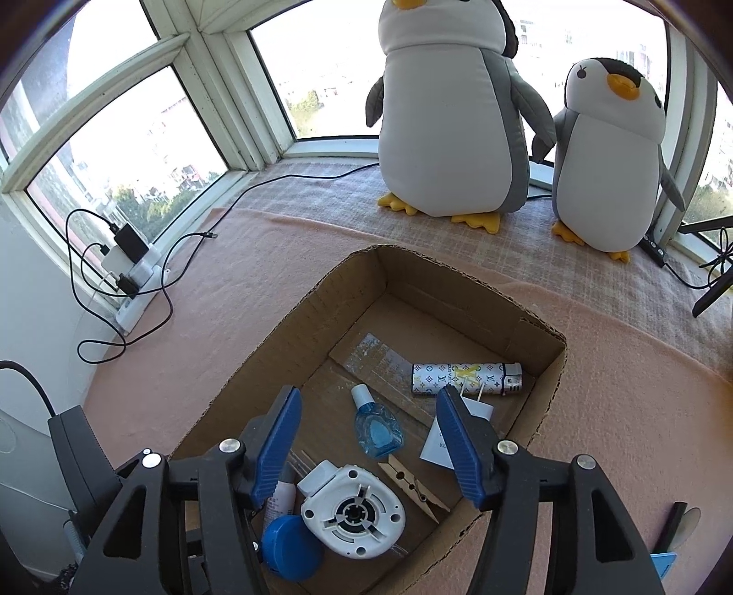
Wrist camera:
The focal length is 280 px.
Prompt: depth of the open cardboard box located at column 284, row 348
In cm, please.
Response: 20.2 cm

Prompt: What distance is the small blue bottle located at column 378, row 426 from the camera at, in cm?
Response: 18.4 cm

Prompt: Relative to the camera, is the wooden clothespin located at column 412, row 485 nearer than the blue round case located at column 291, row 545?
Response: No

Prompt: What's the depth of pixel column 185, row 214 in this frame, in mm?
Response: 455 mm

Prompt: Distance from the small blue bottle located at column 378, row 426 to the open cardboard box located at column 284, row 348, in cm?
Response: 8.8 cm

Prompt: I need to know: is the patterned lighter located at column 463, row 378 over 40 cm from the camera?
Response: No

